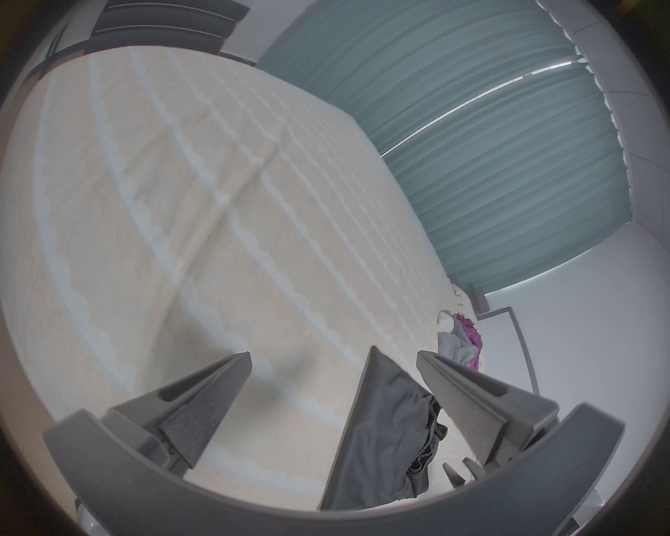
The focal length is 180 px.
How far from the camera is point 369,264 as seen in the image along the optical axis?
1.109 ft

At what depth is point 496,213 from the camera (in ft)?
3.820

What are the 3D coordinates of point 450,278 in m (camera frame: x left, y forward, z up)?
(-1.190, 1.658, -0.105)

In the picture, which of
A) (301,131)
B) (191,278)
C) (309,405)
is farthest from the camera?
(301,131)

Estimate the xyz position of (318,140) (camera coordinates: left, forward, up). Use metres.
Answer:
(0.041, 0.390, 0.317)

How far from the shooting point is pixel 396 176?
4.492ft

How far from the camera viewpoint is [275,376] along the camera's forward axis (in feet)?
0.456

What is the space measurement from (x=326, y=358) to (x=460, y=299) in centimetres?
145.0

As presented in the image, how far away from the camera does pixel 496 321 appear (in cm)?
121.5

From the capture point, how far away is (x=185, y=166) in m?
0.134

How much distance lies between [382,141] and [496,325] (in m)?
1.814

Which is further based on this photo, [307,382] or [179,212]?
[307,382]

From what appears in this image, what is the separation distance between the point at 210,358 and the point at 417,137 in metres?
1.665

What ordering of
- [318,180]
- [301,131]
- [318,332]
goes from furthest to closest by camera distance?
[301,131], [318,180], [318,332]

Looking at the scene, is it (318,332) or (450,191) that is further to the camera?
(450,191)

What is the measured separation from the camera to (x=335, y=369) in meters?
0.192

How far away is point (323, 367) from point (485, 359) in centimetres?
154.2

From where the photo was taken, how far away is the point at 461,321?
620mm

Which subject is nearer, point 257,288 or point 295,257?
point 257,288

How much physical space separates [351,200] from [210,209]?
0.300 metres

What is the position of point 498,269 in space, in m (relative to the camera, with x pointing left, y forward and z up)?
(-1.601, 1.392, -0.011)

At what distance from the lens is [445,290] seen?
96.8 cm

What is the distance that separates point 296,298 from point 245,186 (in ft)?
0.463
